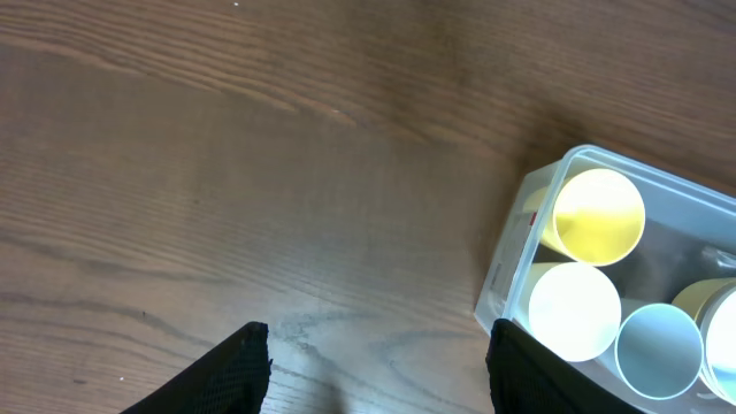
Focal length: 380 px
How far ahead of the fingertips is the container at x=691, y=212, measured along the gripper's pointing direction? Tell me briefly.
That'd be 22.7 cm.
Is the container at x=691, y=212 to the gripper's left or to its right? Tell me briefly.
The container at x=691, y=212? right.
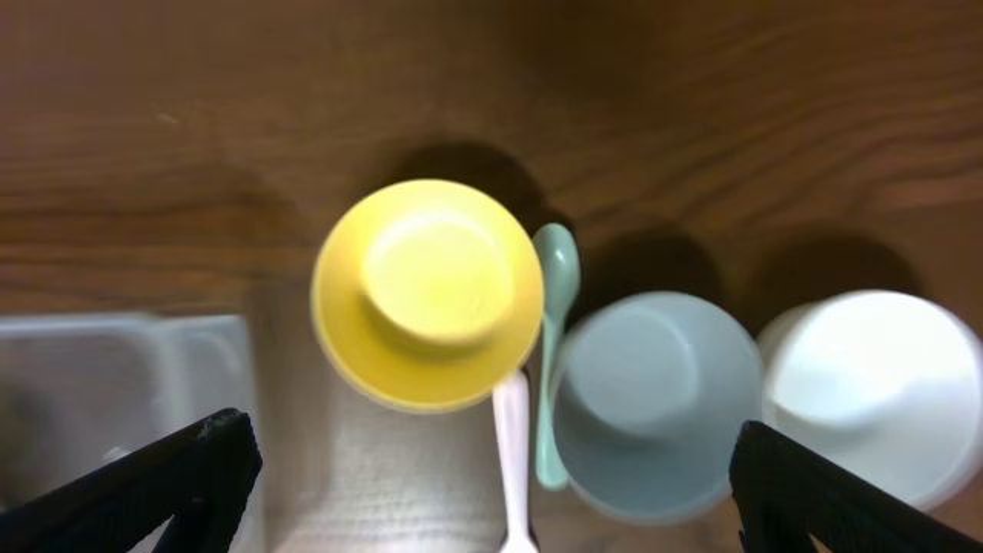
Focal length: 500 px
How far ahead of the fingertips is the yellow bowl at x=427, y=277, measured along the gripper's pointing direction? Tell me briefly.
That'd be 19.9 cm.
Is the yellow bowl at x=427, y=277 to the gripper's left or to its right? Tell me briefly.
The yellow bowl at x=427, y=277? left.
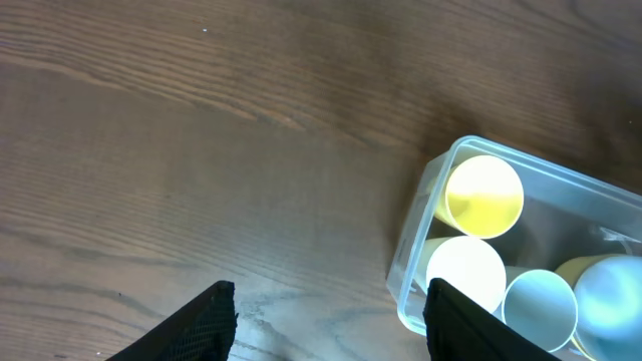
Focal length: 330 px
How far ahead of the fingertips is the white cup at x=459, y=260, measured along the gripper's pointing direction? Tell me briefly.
That'd be 16.7 cm.
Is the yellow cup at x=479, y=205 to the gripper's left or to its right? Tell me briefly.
The yellow cup at x=479, y=205? right.
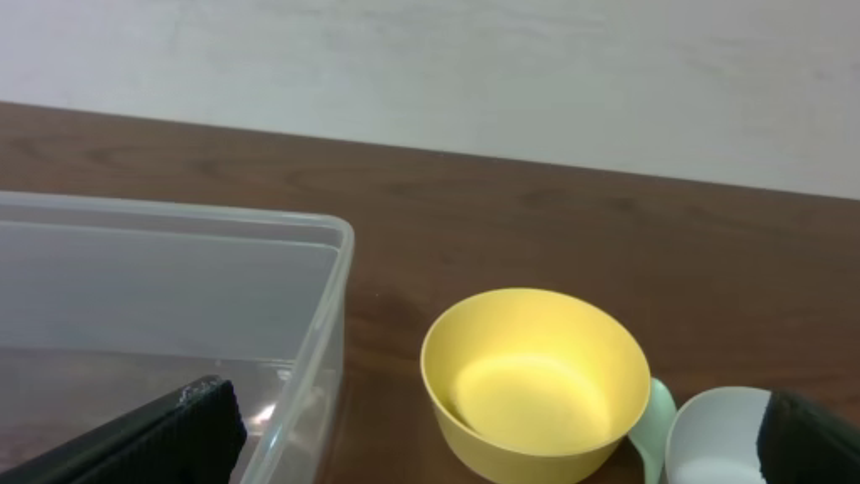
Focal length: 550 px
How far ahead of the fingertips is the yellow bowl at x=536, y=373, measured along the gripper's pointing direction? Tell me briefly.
That'd be 19.6 cm.
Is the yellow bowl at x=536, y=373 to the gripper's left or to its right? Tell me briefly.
The yellow bowl at x=536, y=373? right.
